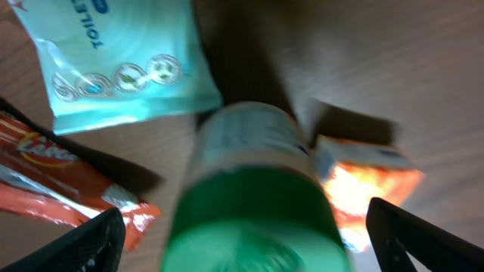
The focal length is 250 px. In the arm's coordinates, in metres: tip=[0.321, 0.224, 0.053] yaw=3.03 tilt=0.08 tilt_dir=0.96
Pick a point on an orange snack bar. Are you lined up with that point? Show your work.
Orange snack bar: pixel (52, 181)
Spot straight below the gripper: (244, 139)
Gap right in the picture ≈ -0.112 m
Gap up in the picture ≈ -0.018 m
Picture right, in the arm's axes = (cos(yaw), sin(yaw)) = (cos(3.03), sin(3.03)) = (-0.994, 0.111)
Picture up, in the arm's axes = (-sin(yaw), cos(yaw)) = (-0.111, -0.994)
Move = gap right * picture right + gap up * picture up = -0.112 * (-0.994, 0.111) + (-0.018) * (-0.111, -0.994) = (0.113, 0.005) m
Target = tip + move = (0.321, 0.224) + (0.113, 0.005) = (0.434, 0.229) m
Length of the move = sqrt(0.113^2 + 0.005^2) = 0.113 m
Lined up (within 0.02 m)? 0.113 >= 0.02, so no
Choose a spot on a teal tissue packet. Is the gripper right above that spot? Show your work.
Teal tissue packet: pixel (121, 64)
Spot straight below the gripper: (244, 139)
Gap right in the picture ≈ -0.052 m
Gap up in the picture ≈ 0.052 m
Picture right, in the arm's axes = (cos(yaw), sin(yaw)) = (cos(3.03), sin(3.03)) = (-0.994, 0.111)
Picture up, in the arm's axes = (-sin(yaw), cos(yaw)) = (-0.111, -0.994)
Move = gap right * picture right + gap up * picture up = -0.052 * (-0.994, 0.111) + 0.052 * (-0.111, -0.994) = (0.046, -0.057) m
Target = tip + move = (0.321, 0.224) + (0.046, -0.057) = (0.367, 0.167) m
Length of the move = sqrt(0.046^2 + (-0.057)^2) = 0.073 m
Lined up (within 0.02 m)? 0.073 >= 0.02, so no
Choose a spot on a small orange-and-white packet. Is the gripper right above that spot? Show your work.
Small orange-and-white packet: pixel (371, 181)
Spot straight below the gripper: (244, 139)
Gap right in the picture ≈ 0.068 m
Gap up in the picture ≈ -0.008 m
Picture right, in the arm's axes = (cos(yaw), sin(yaw)) = (cos(3.03), sin(3.03)) = (-0.994, 0.111)
Picture up, in the arm's axes = (-sin(yaw), cos(yaw)) = (-0.111, -0.994)
Move = gap right * picture right + gap up * picture up = 0.068 * (-0.994, 0.111) + (-0.008) * (-0.111, -0.994) = (-0.067, 0.016) m
Target = tip + move = (0.321, 0.224) + (-0.067, 0.016) = (0.254, 0.240) m
Length of the move = sqrt((-0.067)^2 + 0.016^2) = 0.069 m
Lined up (within 0.02 m)? 0.069 >= 0.02, so no
